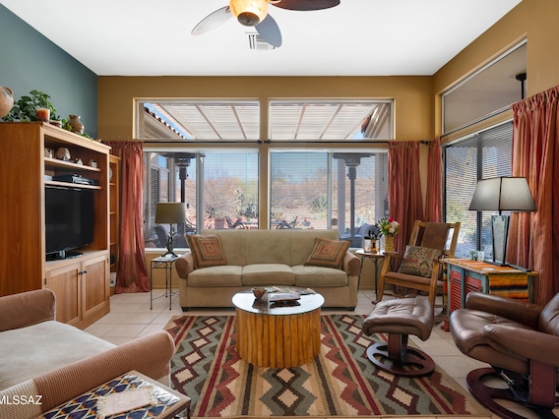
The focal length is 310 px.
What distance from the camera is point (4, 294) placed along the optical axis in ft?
8.35

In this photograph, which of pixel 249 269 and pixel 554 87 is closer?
pixel 554 87

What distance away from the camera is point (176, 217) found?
3945mm

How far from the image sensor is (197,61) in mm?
4093

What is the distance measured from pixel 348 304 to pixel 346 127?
267cm

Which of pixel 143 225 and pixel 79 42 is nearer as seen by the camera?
pixel 79 42

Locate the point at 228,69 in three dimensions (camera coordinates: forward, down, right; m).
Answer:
(4.35, -1.98, -0.72)

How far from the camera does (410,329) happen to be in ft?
7.23

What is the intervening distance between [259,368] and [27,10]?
3.99 metres

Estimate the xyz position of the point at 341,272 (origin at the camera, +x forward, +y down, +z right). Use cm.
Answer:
(368, 75, 74)

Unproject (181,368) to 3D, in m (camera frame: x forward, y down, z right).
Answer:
(2.35, 1.22, -0.75)

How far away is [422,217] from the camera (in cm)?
456

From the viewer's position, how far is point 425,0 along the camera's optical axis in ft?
9.59

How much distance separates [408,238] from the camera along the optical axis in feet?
14.9

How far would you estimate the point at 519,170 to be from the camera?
2.85m

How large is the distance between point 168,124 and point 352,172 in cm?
296

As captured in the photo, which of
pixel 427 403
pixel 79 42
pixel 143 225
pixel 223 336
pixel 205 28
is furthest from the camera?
pixel 143 225

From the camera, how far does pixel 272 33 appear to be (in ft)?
8.19

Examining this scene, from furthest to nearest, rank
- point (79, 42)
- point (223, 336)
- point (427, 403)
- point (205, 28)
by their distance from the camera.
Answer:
point (79, 42) → point (223, 336) → point (205, 28) → point (427, 403)

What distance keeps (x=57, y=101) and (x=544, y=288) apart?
209 inches

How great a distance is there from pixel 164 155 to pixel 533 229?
4.56 metres

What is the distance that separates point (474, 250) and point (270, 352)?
8.57 ft
